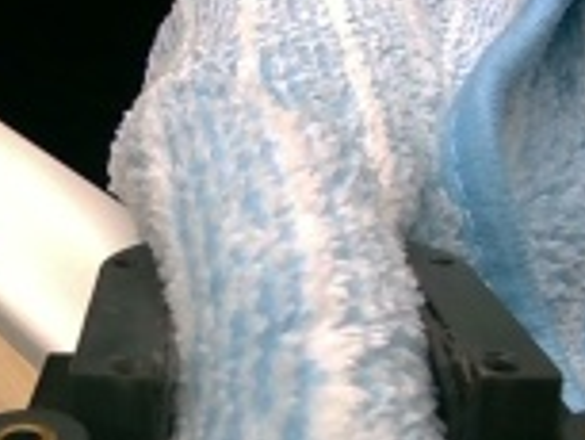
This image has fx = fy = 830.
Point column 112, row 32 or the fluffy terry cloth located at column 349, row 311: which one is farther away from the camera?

Point column 112, row 32, by depth.

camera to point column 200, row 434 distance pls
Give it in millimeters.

Its depth is about 74 millimeters.

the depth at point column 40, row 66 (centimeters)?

141.1 centimeters from the camera.

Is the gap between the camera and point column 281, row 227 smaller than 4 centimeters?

no

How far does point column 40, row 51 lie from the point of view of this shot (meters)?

Point column 40, row 51 sits about 1.401 meters away.

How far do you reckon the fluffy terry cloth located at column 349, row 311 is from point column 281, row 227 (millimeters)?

Best guess: 12 millimeters.

